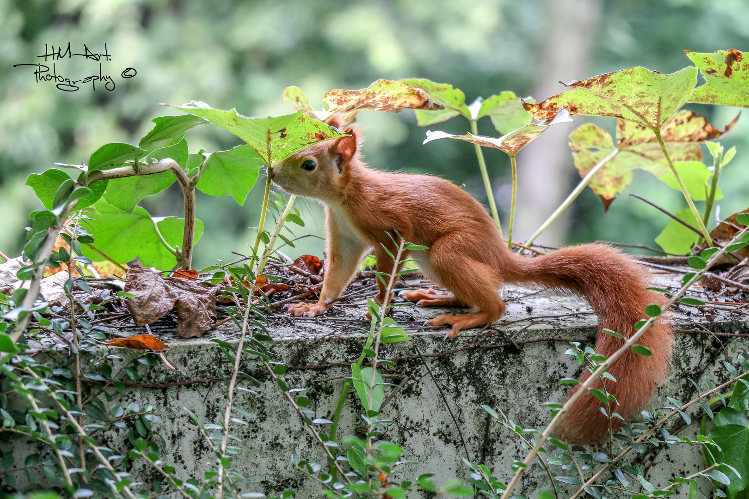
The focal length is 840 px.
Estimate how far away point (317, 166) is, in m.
0.59
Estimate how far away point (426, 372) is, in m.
0.49
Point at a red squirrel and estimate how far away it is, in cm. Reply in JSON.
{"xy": [474, 265], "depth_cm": 53.5}
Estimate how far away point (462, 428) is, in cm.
49.1
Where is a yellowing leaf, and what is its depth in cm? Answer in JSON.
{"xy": [624, 96], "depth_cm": 50.8}
